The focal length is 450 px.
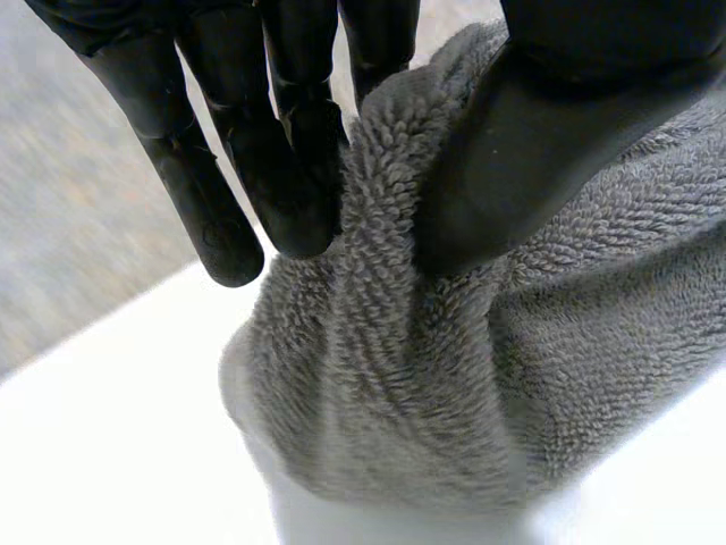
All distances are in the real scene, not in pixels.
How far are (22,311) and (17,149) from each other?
0.636ft

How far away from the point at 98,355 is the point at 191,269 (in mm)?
168

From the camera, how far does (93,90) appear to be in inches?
20.40

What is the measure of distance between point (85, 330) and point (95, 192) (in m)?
0.174

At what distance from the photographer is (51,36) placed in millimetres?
492

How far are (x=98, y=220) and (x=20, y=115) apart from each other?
0.136 metres

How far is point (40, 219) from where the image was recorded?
52.8cm

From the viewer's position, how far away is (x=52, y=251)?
540mm

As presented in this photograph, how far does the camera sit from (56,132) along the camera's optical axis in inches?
20.21

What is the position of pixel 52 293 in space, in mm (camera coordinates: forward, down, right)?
(550, 21, -388)

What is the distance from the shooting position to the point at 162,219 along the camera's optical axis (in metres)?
0.581

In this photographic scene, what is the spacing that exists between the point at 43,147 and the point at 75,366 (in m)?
0.262

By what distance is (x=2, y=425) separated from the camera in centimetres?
39.7

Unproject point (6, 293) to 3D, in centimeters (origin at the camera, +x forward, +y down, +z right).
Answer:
(53.1, 2.1, -43.1)

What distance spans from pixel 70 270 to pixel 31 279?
43 mm

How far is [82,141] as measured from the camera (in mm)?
526

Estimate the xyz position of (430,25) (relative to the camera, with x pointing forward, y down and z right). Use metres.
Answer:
(0.667, -0.378, 0.100)

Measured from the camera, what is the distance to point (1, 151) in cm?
49.8
